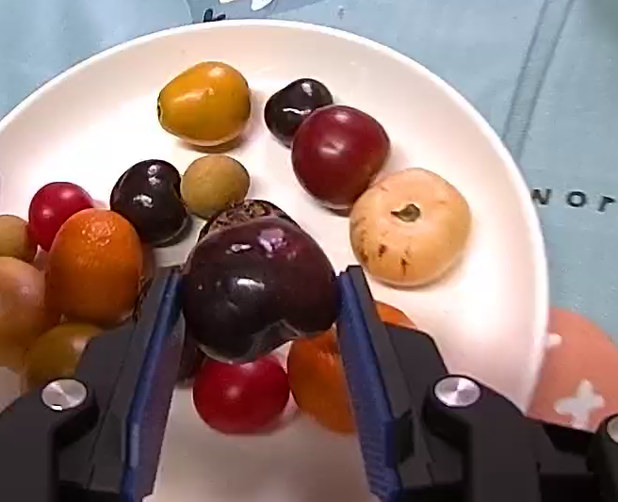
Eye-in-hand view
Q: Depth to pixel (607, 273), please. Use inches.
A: 8.7in
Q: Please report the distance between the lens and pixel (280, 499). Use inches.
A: 7.5in
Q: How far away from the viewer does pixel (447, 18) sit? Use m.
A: 0.297m
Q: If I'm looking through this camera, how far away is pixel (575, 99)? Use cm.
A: 26.2cm
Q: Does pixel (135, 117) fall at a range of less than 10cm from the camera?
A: No
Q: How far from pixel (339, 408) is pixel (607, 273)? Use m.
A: 0.127m
